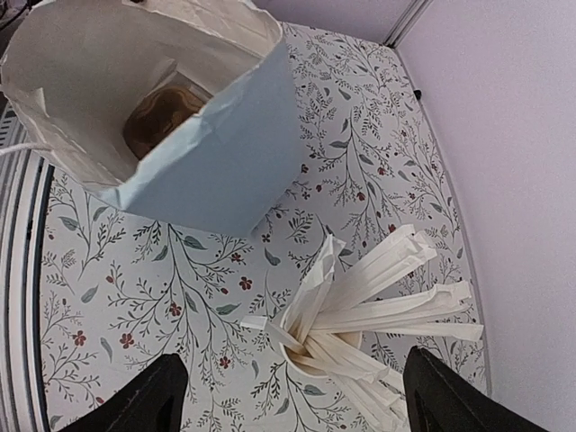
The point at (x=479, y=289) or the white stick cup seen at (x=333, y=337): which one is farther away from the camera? the point at (x=479, y=289)
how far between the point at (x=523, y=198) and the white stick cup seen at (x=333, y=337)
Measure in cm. 42.3 cm
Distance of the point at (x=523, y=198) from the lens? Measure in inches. 17.0 in
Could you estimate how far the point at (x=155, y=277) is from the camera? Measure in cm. 35.0 cm
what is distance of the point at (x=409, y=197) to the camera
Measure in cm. 52.3 cm
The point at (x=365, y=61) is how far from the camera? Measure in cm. 63.8 cm
